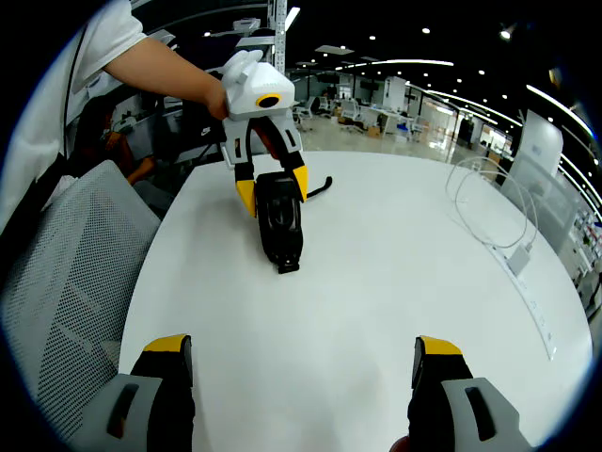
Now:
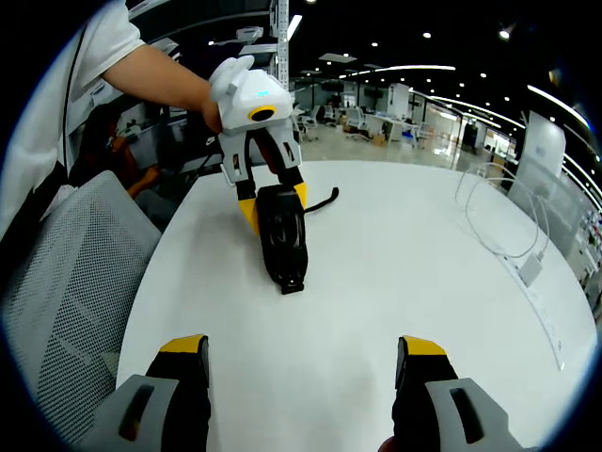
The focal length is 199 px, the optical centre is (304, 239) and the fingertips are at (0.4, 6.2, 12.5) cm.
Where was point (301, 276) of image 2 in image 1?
[297, 256]
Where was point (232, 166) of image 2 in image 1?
[233, 149]
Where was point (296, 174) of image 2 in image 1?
[298, 158]
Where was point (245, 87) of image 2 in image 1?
[255, 76]
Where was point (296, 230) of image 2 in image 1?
[293, 214]
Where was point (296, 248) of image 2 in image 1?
[292, 230]
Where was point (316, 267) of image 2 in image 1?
[311, 252]
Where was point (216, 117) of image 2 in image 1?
[222, 104]
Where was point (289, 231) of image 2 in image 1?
[286, 213]
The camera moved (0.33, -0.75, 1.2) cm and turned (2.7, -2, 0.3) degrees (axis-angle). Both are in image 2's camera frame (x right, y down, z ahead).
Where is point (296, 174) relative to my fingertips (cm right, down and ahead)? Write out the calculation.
In image 1: (298, 158)
Lens distortion: small
With the camera's turn undone = (298, 158) rotated by (-2.7, 2, -0.3) degrees = (305, 169)
Parallax in x = 305 - 296 = 9 px, too small to triangulate
Estimated depth ~ 23.8 cm
Right of the camera ~ -0.9 cm
Down from the camera ~ -8.0 cm
From the fingertips = (right, down, depth) - fingertips = (-0.9, -8.0, 23.8) - (0.4, 6.2, 12.5) = (-1.3, -14.2, 11.3) cm
Would closing now pinch that exact spot? no
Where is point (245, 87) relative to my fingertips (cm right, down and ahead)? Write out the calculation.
In image 1: (255, 76)
Lens distortion: too large to triangulate
Estimated depth ~ 14.3 cm
Right of the camera ~ -5.7 cm
Down from the camera ~ -14.5 cm
From the fingertips = (right, down, depth) - fingertips = (-5.7, -14.5, 14.3) - (0.4, 6.2, 12.5) = (-6.1, -20.7, 1.8) cm
Would closing now pinch that exact spot? no
